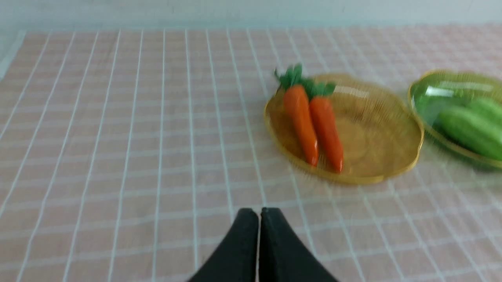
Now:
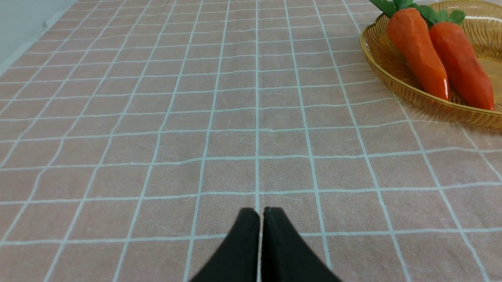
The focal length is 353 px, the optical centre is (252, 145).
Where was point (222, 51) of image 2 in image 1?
[163, 112]
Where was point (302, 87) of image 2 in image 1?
[224, 148]
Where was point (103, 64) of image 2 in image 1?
[62, 125]
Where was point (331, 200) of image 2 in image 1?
hidden
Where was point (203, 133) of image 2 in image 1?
[155, 192]
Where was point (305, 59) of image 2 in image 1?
[226, 120]
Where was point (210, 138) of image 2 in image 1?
[160, 197]
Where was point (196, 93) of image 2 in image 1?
[145, 154]
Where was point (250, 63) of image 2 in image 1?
[185, 124]
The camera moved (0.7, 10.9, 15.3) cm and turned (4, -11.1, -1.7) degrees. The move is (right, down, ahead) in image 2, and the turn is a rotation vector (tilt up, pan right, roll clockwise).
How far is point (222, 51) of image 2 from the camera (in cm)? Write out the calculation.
In image 1: (163, 112)
Lens distortion: small
Without the rotation = (163, 112) rotated by (-4, 11.1, 1.7) degrees = (234, 136)
Shift in y = 136 - 51 = 85 px
Pixels from centre = 136 - 145 = -9 px
Depth = (focal length * move down - pixels from centre * move ahead) / shift = (353 * 10.9 - (-9) * 15.3) / 85 = (3847.7 - (-137.7)) / 85 = 3985.4 / 85 = 46.9 cm
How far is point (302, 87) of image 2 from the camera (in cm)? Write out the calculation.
In image 1: (224, 148)
Lens distortion: small
Without the rotation = (224, 148) rotated by (-4, 11.1, 1.7) degrees = (292, 173)
Shift in y = 173 - 87 = 86 px
Pixels from centre = 173 - 145 = 28 px
Depth = (focal length * move down - pixels from centre * move ahead) / shift = (353 * 10.9 - 28 * 15.3) / 86 = (3847.7 - 428.4) / 86 = 3419.3 / 86 = 39.8 cm
